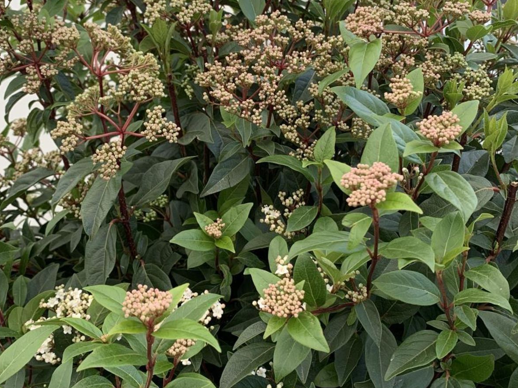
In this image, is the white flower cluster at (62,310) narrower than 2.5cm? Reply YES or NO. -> NO
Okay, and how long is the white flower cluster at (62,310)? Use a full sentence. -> Taking its longest dimension, the white flower cluster at (62,310) measures about 6.9cm.
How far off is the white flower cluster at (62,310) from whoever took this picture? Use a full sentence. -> In this image, the depth of the white flower cluster at (62,310) is roughly 65.1cm.
